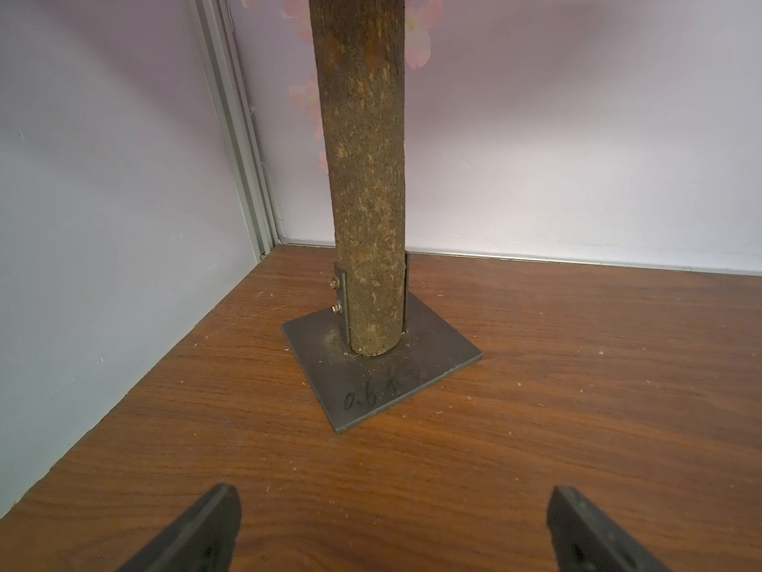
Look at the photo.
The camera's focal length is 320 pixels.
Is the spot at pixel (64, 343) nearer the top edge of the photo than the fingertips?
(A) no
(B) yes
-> B
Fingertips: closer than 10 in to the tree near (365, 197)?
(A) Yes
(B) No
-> A
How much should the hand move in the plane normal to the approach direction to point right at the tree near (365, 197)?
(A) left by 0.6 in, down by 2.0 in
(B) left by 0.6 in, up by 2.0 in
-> B
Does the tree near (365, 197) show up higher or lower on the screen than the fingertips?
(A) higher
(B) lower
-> A
